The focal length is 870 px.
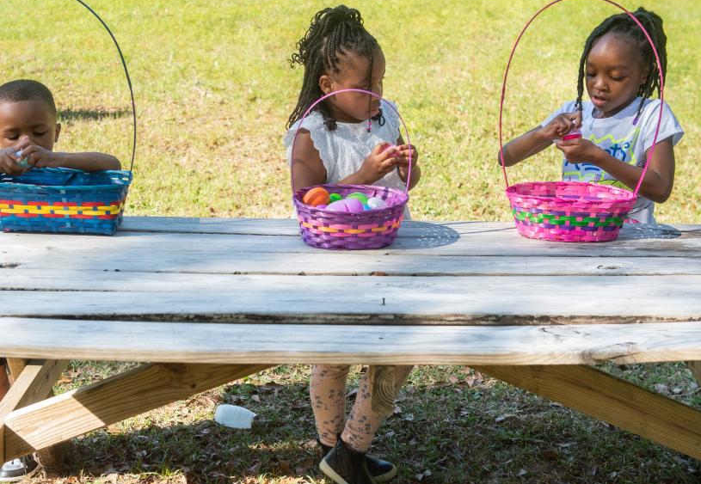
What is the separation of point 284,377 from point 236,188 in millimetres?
2576

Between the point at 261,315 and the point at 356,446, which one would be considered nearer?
the point at 261,315

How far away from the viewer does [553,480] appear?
3028mm

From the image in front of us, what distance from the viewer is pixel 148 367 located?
202cm

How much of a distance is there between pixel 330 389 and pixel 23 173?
113 cm

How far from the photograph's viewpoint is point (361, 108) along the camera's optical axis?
9.35 feet

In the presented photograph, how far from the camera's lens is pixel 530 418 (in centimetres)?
343

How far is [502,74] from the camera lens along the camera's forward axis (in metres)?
8.50

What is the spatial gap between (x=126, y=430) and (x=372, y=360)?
6.13 ft

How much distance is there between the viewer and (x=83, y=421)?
2.03 m

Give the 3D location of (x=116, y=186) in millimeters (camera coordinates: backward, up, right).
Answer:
(-2401, 153, -652)

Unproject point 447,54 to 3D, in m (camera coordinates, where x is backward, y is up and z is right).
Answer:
(-9.68, 2.08, 1.08)

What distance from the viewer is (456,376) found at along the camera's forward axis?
3.78m

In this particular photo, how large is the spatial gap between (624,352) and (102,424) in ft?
3.91

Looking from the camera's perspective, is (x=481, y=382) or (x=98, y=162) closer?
(x=98, y=162)

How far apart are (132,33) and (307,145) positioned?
329 inches

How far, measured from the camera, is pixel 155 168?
6353 millimetres

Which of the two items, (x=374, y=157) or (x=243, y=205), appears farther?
(x=243, y=205)

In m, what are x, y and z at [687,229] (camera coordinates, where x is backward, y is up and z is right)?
(-2.71, 0.04, 1.05)

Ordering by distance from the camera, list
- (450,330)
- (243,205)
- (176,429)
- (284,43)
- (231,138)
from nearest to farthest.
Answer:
(450,330)
(176,429)
(243,205)
(231,138)
(284,43)

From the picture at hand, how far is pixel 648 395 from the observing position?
2.06 m

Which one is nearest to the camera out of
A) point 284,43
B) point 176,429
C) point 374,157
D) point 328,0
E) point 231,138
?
point 374,157

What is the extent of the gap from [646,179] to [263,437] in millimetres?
1647
